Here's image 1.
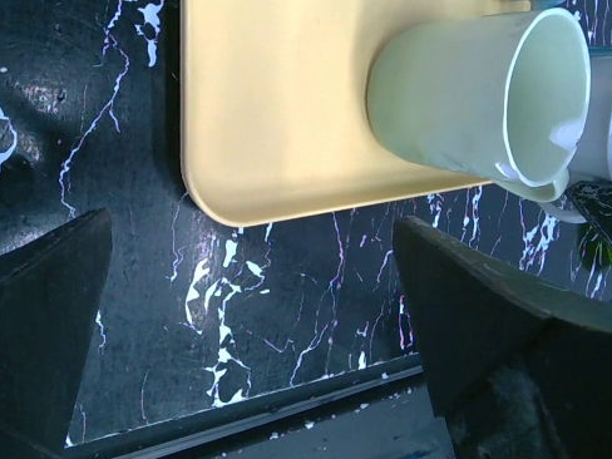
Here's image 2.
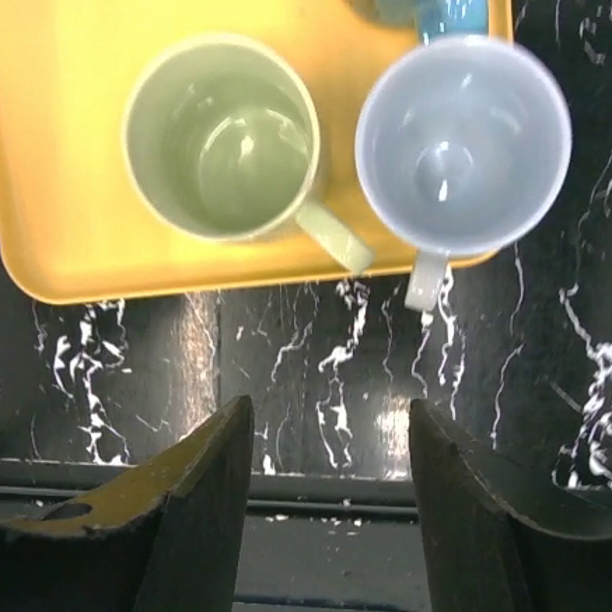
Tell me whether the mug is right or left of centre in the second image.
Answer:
right
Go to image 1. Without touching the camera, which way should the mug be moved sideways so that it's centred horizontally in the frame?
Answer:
left
